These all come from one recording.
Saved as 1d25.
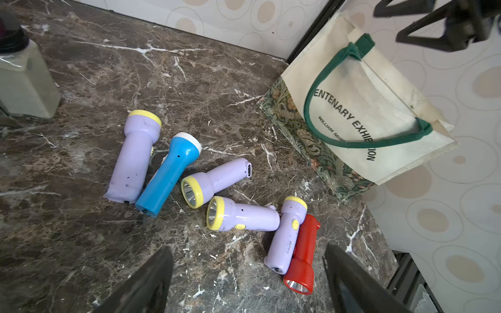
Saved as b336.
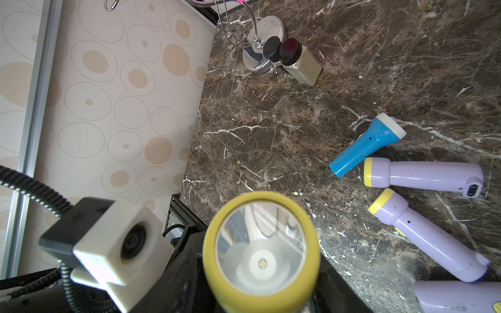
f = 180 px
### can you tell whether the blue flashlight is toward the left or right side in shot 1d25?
left

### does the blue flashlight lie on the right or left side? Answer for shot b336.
right

